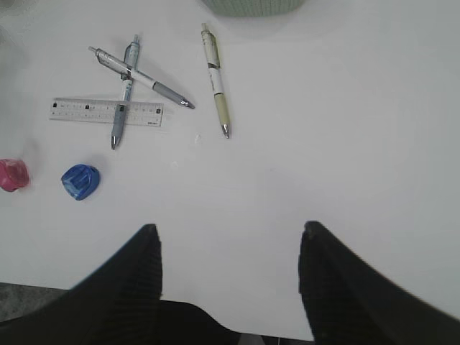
(1) How far away along the pointing direction is the pens at (215, 79) from the gripper fingertips (millimetres)? Just the number.
Solution: 327
(2) Gripper pointing at the pens at (215, 79) with under 30 millimeters of offset from its axis? Yes or no?
Solution: yes
